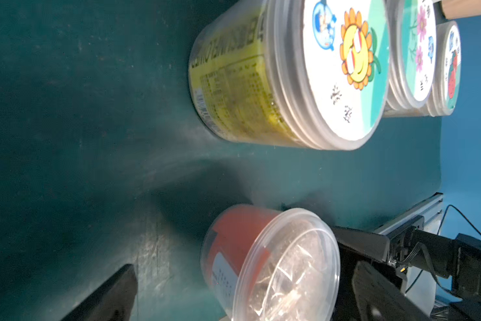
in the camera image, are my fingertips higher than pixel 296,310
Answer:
yes
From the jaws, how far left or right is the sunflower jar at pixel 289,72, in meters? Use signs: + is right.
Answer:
0.015
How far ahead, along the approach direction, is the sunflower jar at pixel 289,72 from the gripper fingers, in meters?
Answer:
0.013
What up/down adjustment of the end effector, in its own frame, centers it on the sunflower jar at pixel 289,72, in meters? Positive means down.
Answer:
-0.074
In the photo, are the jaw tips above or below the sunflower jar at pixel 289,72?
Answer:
below
